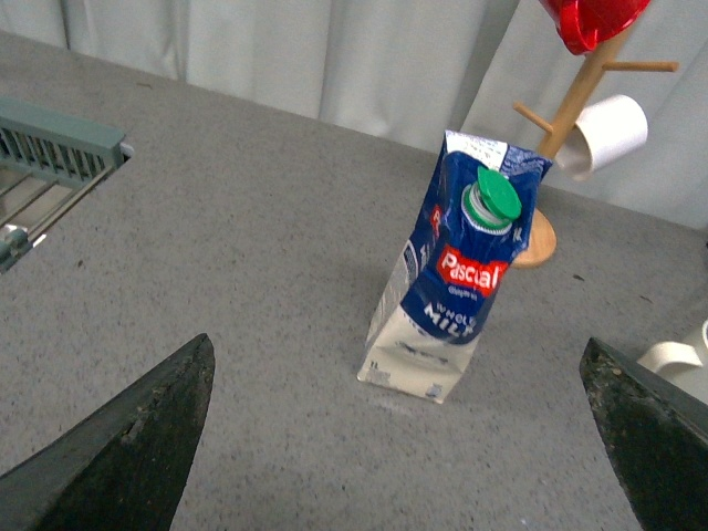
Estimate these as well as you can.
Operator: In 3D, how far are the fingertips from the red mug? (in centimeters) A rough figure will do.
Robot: 35
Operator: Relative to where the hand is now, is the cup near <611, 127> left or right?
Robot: right
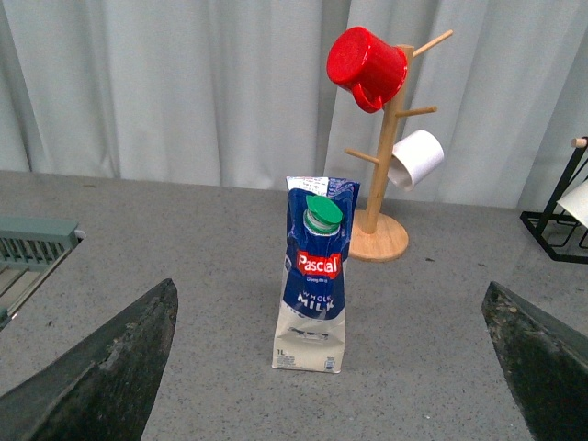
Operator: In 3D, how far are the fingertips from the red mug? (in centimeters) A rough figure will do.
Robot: 36
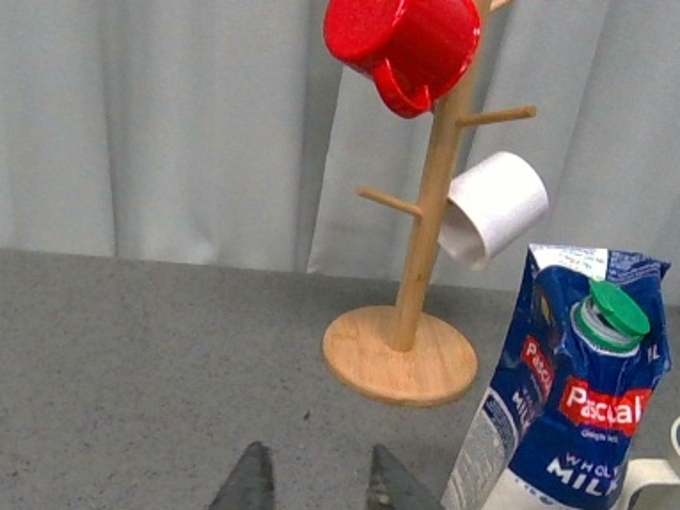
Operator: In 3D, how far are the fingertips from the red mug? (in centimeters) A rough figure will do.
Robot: 36
